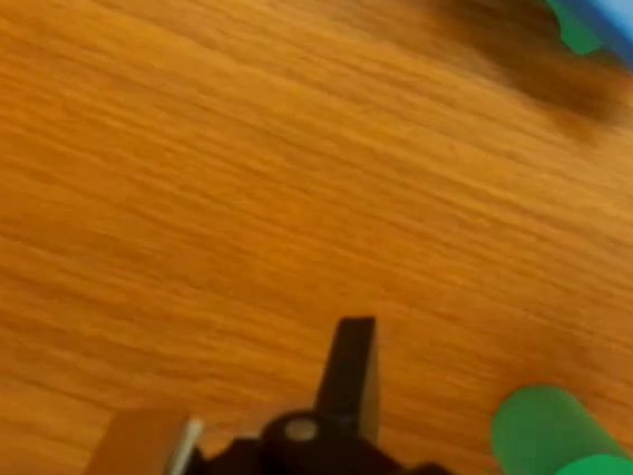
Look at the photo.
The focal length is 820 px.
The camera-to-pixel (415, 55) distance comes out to 238mm.
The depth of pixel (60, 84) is 246mm.
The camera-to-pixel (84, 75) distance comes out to 245mm.
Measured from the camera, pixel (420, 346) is 244mm away.
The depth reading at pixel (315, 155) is 242mm.
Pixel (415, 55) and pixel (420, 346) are 86mm apart.
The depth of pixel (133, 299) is 249mm.
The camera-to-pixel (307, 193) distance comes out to 243mm.
